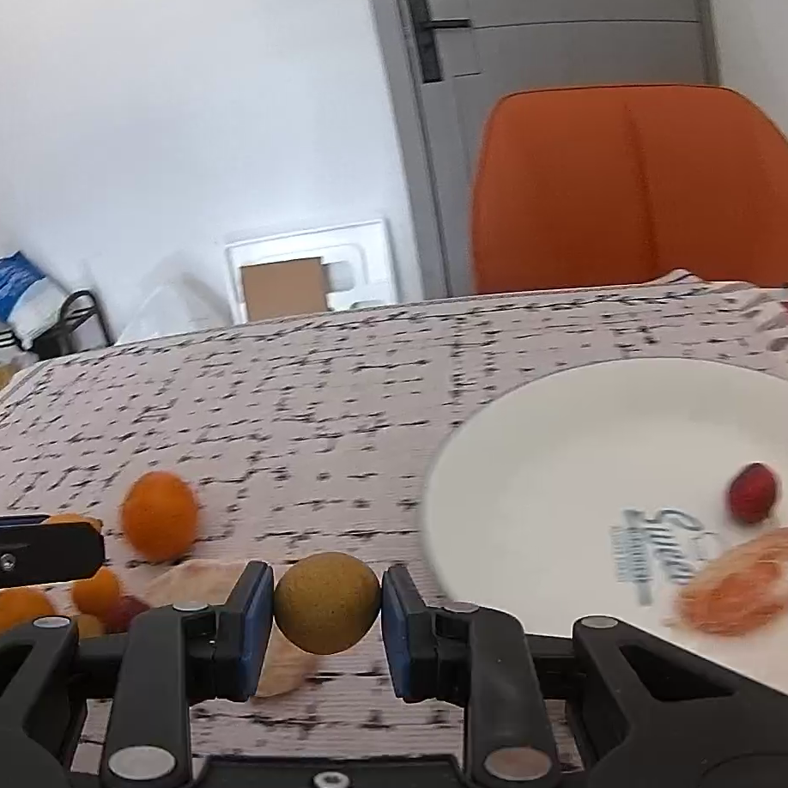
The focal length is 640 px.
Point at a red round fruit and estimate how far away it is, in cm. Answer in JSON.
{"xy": [754, 492], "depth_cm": 21.8}
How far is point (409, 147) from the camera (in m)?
1.545
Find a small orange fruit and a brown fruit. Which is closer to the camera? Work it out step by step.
Small orange fruit: pixel (158, 515), depth: about 28.6 cm
Brown fruit: pixel (330, 592), depth: about 12.5 cm
Depths: 12.5 < 28.6
Answer: brown fruit
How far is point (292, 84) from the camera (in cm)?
151.9
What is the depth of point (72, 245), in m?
1.864
